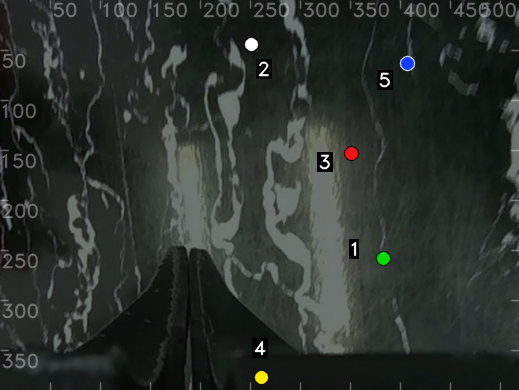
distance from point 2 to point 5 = 3.3 inches
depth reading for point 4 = 1.3 inches
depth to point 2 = 11.5 inches
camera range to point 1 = 11.1 inches
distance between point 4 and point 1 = 10.1 inches
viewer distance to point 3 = 11.0 inches
